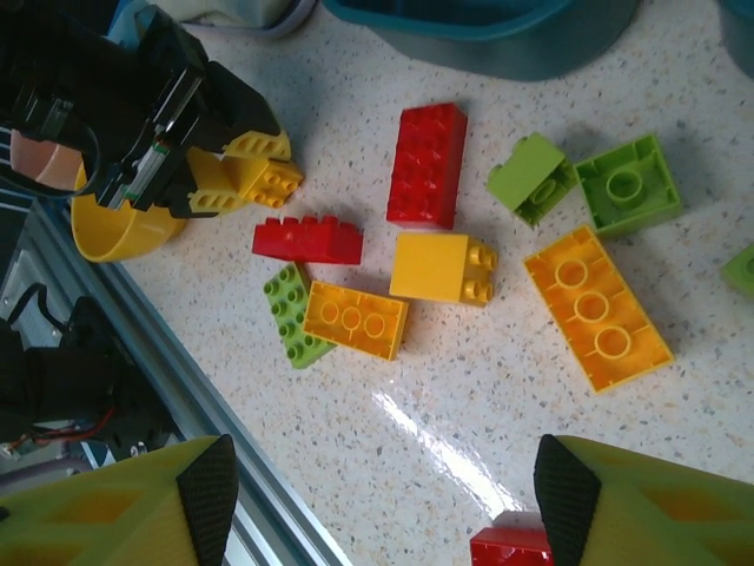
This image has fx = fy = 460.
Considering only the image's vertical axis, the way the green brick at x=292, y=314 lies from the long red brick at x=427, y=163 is down.
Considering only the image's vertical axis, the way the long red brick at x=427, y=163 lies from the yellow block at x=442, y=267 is up.
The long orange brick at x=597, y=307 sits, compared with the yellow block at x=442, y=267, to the right in the photo.
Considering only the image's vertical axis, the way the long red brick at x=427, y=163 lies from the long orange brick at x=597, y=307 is up.
